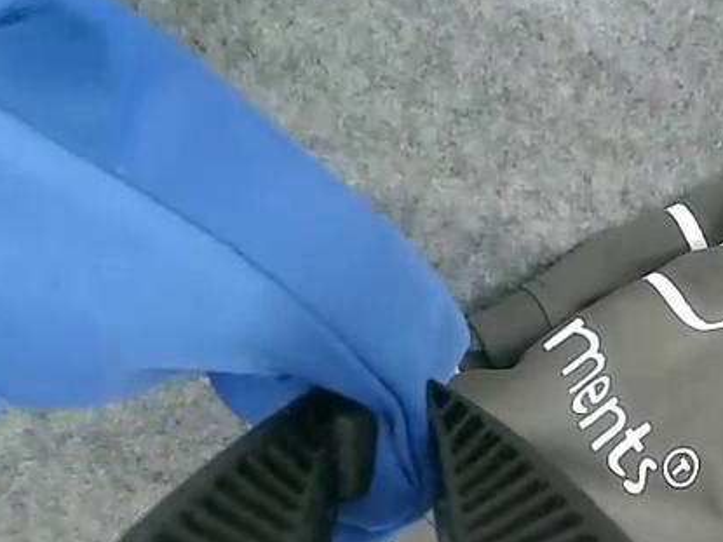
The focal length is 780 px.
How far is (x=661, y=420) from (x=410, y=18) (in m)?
0.13

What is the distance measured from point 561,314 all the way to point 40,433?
0.466ft

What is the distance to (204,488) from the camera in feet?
0.33

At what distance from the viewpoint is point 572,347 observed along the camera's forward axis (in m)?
0.21

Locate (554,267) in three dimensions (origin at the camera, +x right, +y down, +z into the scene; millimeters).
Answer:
(54, -1, 215)

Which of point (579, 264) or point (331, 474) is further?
point (579, 264)

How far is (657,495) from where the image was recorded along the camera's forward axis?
0.744 feet

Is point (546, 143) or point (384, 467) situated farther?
point (546, 143)

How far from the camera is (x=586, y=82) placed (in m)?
0.21

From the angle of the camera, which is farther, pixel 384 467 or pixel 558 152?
pixel 558 152

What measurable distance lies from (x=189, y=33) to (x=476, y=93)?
7.3 centimetres

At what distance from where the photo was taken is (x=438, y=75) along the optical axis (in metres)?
0.20

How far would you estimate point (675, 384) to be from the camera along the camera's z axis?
218mm

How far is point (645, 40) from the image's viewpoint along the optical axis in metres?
0.20

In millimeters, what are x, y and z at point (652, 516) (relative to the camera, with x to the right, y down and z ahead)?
(87, 73, 228)

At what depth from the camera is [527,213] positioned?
213 mm

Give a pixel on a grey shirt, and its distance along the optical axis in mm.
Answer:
(706, 497), 229 mm
